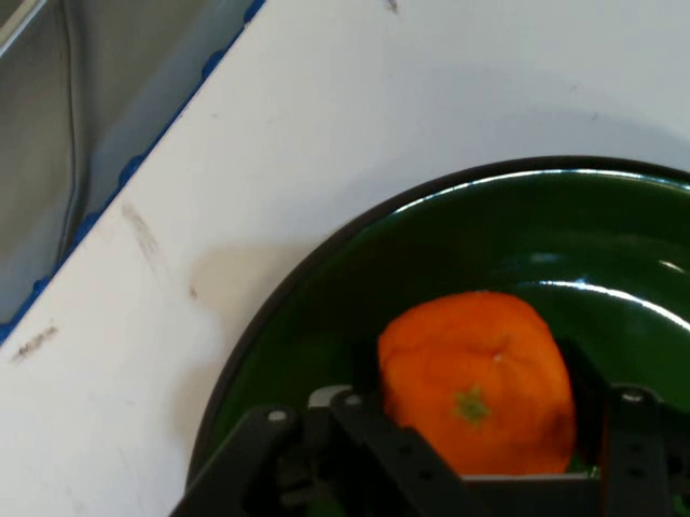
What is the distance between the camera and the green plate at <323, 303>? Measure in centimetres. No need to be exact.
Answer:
Approx. 21 cm
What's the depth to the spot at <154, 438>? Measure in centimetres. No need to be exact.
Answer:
Approx. 23 cm
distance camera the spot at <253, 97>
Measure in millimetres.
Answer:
Approx. 246 mm
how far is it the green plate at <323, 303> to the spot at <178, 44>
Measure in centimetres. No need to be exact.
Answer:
Approx. 43 cm
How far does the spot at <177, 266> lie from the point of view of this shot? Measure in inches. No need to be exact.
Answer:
Approx. 9 in
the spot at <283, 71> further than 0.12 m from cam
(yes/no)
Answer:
Yes
